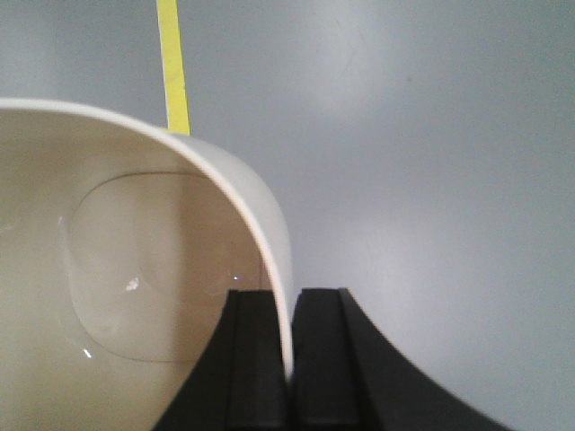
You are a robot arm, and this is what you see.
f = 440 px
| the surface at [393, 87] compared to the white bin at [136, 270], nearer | white bin at [136, 270] |
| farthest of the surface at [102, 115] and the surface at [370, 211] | surface at [370, 211] |
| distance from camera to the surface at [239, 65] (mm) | 1230 |
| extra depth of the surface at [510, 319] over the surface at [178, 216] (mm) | 866 |
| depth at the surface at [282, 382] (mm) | 83 |
